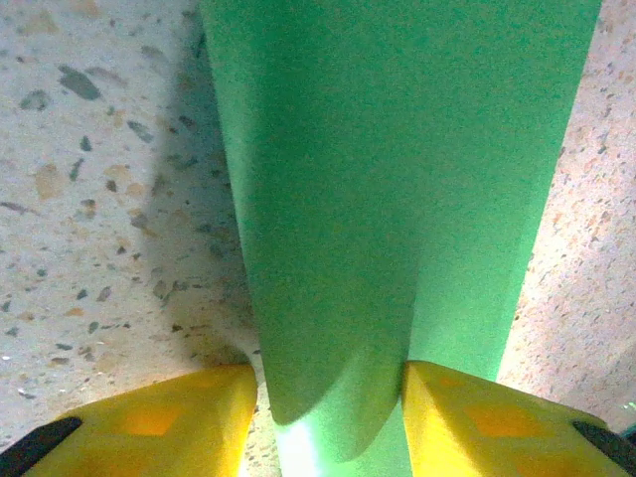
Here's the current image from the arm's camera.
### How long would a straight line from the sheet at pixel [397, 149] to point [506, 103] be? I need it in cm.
2.9 cm

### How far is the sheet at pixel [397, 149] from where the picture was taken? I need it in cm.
7.0 cm

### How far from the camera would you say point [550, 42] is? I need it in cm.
7.9 cm

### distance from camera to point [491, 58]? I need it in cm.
7.3 cm

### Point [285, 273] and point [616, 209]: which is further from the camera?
point [616, 209]

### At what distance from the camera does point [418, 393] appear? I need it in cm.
7.7 cm

